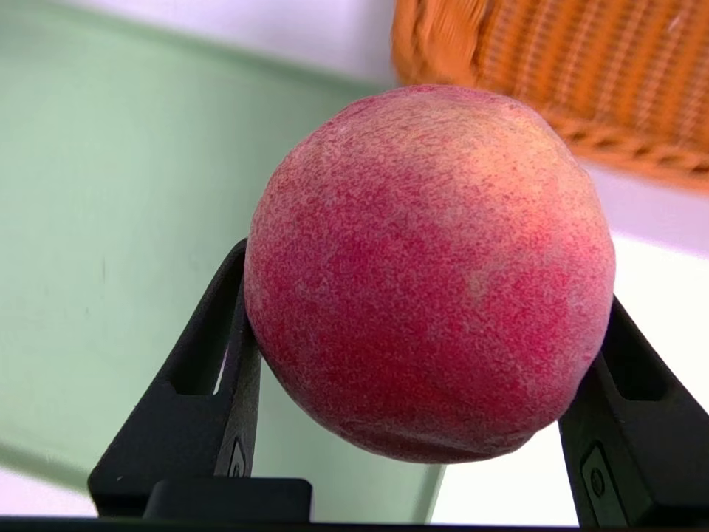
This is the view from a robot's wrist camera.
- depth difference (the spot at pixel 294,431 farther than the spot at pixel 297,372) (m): 0.19
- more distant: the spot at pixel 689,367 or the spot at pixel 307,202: spot at pixel 689,367
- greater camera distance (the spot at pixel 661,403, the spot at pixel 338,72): spot at pixel 338,72
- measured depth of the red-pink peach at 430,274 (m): 0.07
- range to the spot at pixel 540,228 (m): 0.07
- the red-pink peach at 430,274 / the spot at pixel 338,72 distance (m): 0.24
